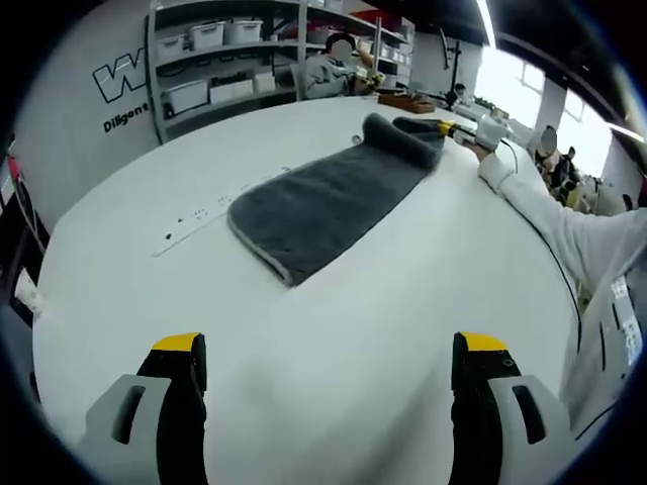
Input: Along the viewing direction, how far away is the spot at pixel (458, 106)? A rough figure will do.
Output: About 84 inches from the camera.
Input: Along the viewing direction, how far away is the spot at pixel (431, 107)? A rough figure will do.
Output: About 39 inches from the camera.
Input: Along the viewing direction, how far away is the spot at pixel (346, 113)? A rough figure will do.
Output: About 28 inches from the camera.
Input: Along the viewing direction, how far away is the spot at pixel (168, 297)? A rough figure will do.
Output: About 7 inches from the camera.
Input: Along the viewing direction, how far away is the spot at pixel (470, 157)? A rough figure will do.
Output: About 20 inches from the camera.
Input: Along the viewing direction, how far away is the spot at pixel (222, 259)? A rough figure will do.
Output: About 9 inches from the camera.
